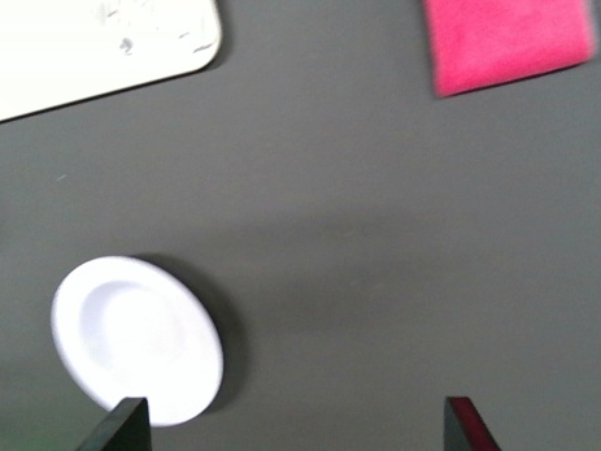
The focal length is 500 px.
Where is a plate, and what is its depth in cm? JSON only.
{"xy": [136, 338], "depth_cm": 61.4}
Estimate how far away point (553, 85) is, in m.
0.41
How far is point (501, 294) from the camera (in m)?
0.48
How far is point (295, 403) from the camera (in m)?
0.59
